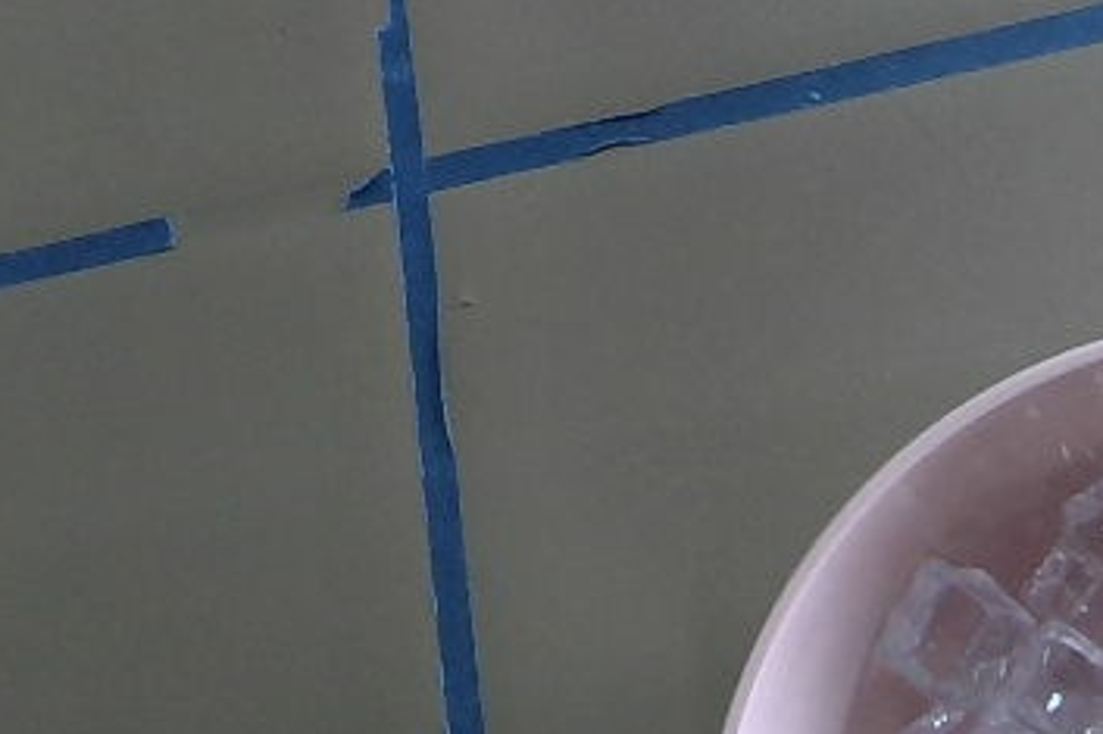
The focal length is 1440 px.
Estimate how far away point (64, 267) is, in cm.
41.5
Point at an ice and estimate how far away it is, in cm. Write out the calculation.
Pixel: (954, 629)
Edges: (915, 684), (990, 576)
Span in pixels = sqrt((990 - 915)^2 + (684 - 576)^2) = 131 px
True span ≈ 2.8 cm
Depth = focal length * true span / span in pixels = 1440 * 2.8 / 131 = 30.8 cm
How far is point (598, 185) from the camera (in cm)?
38.8
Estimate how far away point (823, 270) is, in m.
0.372
